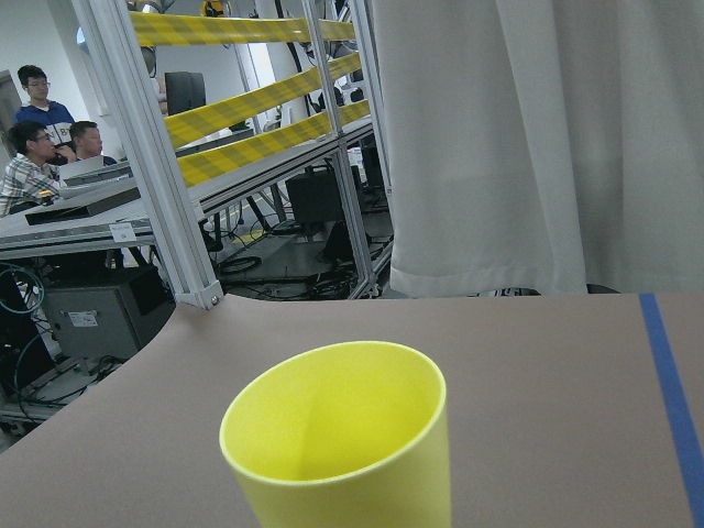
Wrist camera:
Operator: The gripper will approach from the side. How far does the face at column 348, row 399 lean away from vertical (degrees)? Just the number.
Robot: 8
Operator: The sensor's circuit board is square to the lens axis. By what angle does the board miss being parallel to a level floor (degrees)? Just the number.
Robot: 72
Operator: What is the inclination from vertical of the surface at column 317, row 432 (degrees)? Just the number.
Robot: 7
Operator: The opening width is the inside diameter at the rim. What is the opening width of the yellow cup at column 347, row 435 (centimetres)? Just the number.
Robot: 7.2
